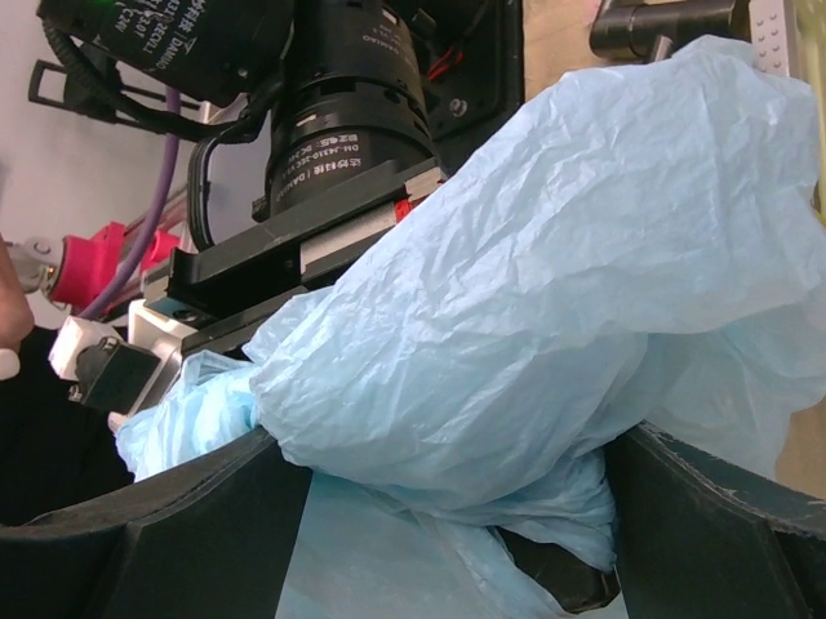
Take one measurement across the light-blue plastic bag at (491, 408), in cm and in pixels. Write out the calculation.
Physical size: about 13.2 cm
Edge pixels: (293, 558), (817, 162)
Size in the image = sqrt((817 - 293)^2 + (558 - 162)^2) = 657 px
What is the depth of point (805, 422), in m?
0.233
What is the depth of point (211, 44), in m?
0.160
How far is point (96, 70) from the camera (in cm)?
16.7
